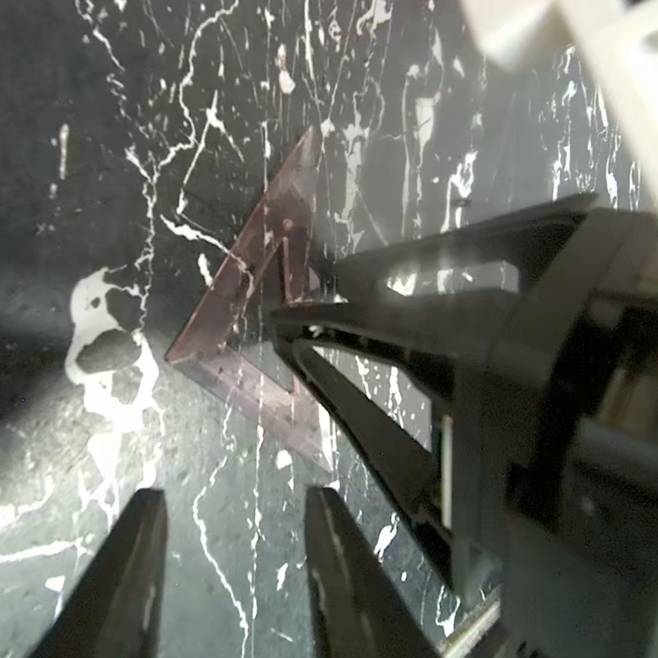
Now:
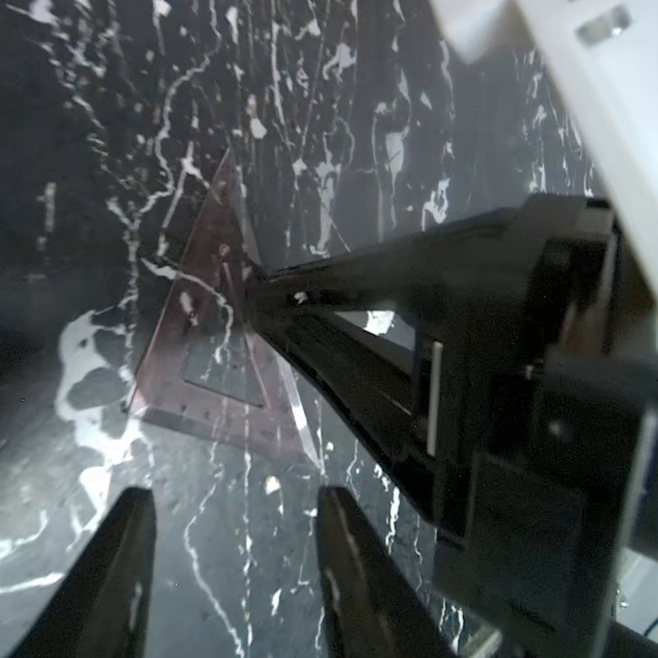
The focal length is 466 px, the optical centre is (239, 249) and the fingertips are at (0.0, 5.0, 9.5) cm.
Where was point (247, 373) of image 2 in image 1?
[264, 344]
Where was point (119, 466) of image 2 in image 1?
[129, 434]
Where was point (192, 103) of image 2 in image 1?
[219, 48]
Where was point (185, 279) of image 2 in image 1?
[204, 240]
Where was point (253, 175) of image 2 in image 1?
[279, 133]
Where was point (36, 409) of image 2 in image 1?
[44, 370]
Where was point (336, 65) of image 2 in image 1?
[371, 20]
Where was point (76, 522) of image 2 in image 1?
[83, 491]
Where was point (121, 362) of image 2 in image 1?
[134, 325]
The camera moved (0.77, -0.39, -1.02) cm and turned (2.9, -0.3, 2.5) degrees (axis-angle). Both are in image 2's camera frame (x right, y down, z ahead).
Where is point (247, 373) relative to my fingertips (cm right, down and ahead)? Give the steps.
Same point in image 1: (264, 344)
Lens distortion: small
Corrected for the turn = (264, 344) rotated by (-2.9, 0.3, -2.5) degrees = (271, 368)
Parallax in x = 271 - 247 = 24 px
Pixels from centre = 271 - 239 = 32 px
Depth = (focal length * move right - pixels from centre * move ahead) / parallax = (466 * 0.77 - 32 * (-1.02)) / 24 = (358.82 - (-32.64)) / 24 = 391.46 / 24 = 16.3 cm
Right of the camera ~ 0.3 cm
Down from the camera ~ 4.1 cm
From the fingertips = (right, down, depth) - fingertips = (0.3, 4.1, 16.3) - (0.0, 5.0, 9.5) = (0.3, -0.9, 6.8) cm
Between the fingers? no
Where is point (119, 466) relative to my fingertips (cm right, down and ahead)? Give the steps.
Same point in image 1: (129, 434)
Lens distortion: small
Corrected for the turn = (129, 434) rotated by (-2.9, 0.3, -2.5) degrees = (138, 466)
Parallax in x = 138 - 119 = 19 px
Pixels from centre = 138 - 239 = -101 px
Depth = (focal length * move right - pixels from centre * move ahead) / parallax = (466 * 0.77 - (-101) * (-1.02)) / 19 = (358.82 - 103.02) / 19 = 255.8 / 19 = 13.5 cm
Right of the camera ~ -3.5 cm
Down from the camera ~ 5.9 cm
From the fingertips = (right, down, depth) - fingertips = (-3.5, 5.9, 13.5) - (0.0, 5.0, 9.5) = (-3.5, 0.9, 4.0) cm
Between the fingers? no
